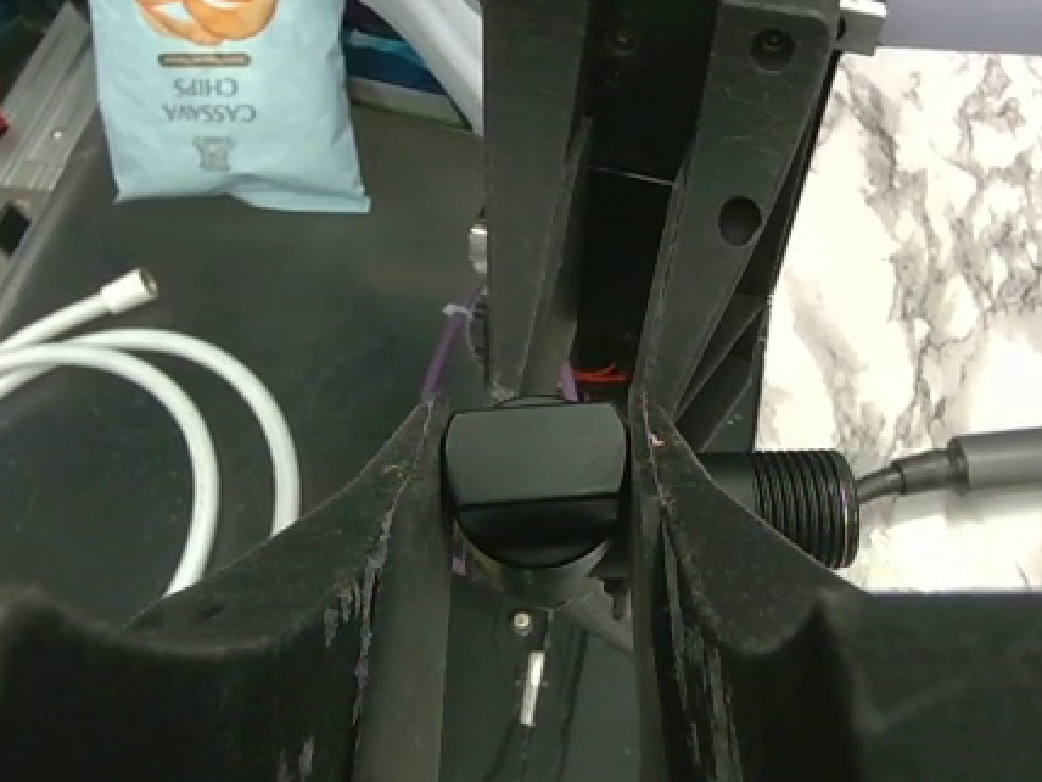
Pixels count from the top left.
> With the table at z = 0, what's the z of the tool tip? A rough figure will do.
15 in
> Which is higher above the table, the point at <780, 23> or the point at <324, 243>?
The point at <780, 23>
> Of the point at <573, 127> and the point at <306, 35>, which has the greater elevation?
The point at <573, 127>
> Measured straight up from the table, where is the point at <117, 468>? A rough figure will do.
0 in
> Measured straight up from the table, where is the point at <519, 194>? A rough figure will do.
15 in
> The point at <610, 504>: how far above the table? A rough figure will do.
16 in
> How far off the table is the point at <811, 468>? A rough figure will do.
15 in
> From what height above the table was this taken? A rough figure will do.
21 in
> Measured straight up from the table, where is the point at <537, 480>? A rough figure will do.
16 in
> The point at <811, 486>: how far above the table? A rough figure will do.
15 in
